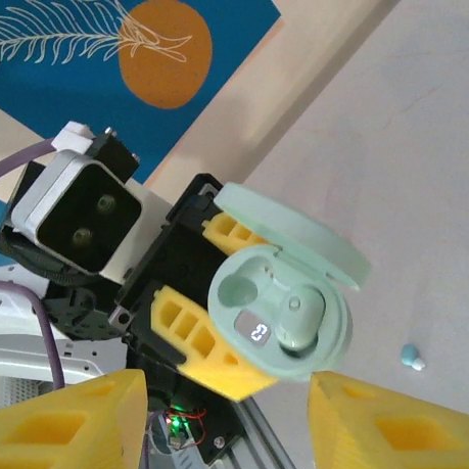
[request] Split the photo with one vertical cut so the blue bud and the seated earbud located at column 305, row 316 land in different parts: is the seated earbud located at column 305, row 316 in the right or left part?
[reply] left
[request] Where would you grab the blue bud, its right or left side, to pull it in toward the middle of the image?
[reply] left
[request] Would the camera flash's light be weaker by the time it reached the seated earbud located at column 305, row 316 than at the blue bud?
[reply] no
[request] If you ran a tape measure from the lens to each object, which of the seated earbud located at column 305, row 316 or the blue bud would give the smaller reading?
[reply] the seated earbud
